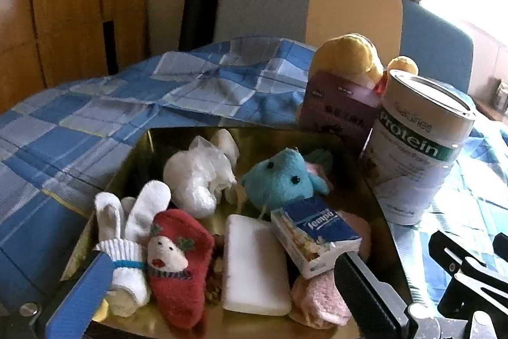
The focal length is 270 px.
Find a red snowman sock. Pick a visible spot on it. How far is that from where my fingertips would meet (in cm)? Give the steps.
Where the fingertips would meet: at (222, 243), depth ≈ 13.1 cm
Red snowman sock: at (178, 279), depth ≈ 19.5 cm
Ahead = object depth - fingertip depth = 19.5 - 13.1 = 6.4 cm
Right of the fingertips ≈ -3.4 cm
Down from the fingertips ≈ 4.8 cm
Straight-line distance = √(ahead² + right² + down²) = √(6.4² + (-3.4)² + 4.8²) = 8.7 cm
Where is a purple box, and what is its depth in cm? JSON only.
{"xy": [338, 107], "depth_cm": 31.8}
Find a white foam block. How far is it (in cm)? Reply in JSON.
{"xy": [256, 270], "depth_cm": 20.8}
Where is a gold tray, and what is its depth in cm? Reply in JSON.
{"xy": [156, 322], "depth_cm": 19.5}
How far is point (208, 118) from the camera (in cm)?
47.3
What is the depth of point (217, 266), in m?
0.226
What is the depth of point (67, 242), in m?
0.257
